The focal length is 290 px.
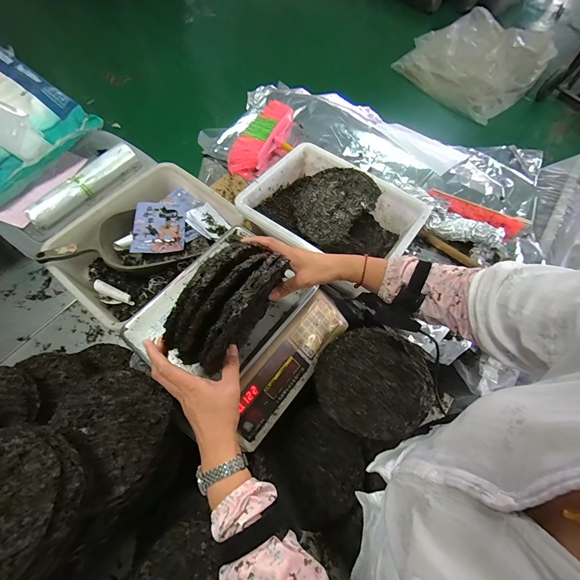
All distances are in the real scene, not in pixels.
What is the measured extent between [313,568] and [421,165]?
96.0 cm

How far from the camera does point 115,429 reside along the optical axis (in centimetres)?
50.0

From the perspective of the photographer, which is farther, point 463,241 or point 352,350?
point 463,241

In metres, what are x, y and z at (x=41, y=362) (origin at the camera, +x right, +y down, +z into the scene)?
(-0.557, 0.162, 0.660)

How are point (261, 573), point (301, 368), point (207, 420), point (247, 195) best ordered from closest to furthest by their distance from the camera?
point (261, 573), point (207, 420), point (301, 368), point (247, 195)

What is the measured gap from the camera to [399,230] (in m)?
0.747

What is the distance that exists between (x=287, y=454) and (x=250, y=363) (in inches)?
9.27

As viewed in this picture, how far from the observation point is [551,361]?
30.4cm

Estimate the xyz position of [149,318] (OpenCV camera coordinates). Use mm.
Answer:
(-262, 54, 549)

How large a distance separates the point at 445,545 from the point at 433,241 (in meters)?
0.682

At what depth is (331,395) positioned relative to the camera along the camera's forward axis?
1.865ft

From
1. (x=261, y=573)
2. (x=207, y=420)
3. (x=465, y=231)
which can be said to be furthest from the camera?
(x=465, y=231)

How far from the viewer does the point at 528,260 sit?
768 mm

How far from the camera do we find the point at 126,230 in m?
0.744

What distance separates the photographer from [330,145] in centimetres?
94.6

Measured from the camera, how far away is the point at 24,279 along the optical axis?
0.895m

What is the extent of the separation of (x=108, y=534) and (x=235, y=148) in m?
0.895

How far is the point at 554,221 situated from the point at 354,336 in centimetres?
70.2

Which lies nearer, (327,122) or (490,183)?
(490,183)

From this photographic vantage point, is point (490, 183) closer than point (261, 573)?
No

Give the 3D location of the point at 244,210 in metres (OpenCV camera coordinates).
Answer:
(-0.099, -0.173, 0.639)

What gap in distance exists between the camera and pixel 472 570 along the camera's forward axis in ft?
0.651

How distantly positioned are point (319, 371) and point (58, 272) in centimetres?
60.1
